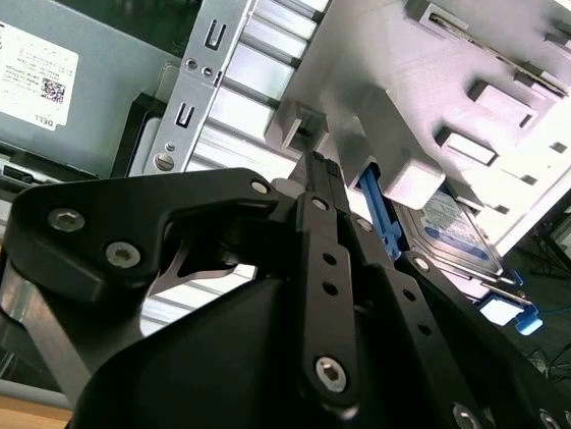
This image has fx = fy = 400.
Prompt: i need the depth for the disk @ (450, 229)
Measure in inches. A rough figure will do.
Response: About 12 inches from the camera.

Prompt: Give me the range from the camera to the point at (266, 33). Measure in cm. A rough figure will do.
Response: Somewhere near 32 centimetres.

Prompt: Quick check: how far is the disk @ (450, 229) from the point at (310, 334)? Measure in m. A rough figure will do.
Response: Best guess: 0.26 metres.

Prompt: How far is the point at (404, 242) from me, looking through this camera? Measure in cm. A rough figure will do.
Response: The depth is 26 centimetres.

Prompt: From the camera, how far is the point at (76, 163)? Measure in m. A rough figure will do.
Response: Roughly 0.20 metres from the viewpoint.

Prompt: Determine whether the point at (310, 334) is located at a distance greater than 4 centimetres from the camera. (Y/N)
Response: Y

